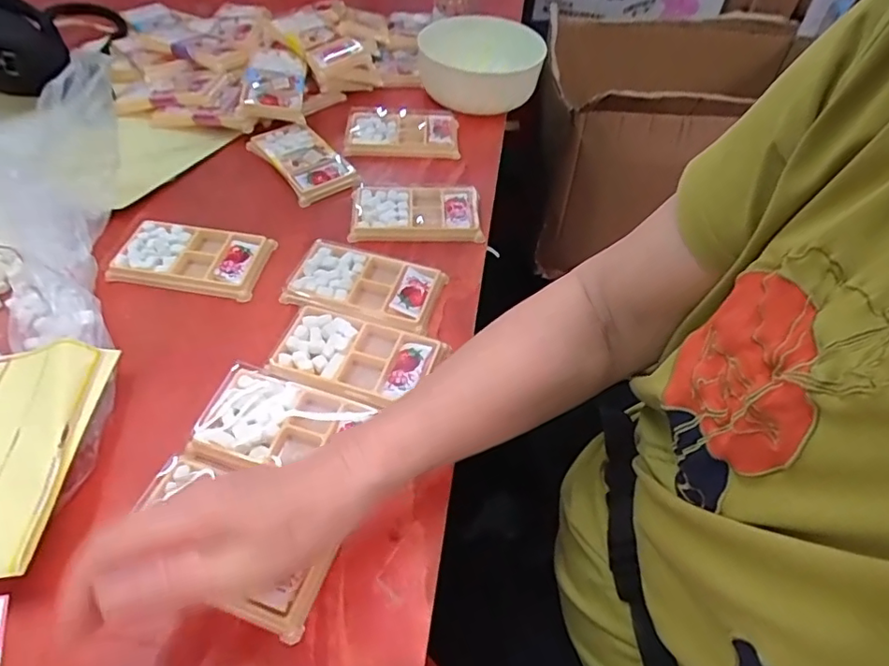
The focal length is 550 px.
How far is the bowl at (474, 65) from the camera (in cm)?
73.9
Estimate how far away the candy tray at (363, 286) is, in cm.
51.2
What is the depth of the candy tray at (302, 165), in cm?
62.9
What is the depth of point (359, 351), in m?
0.456
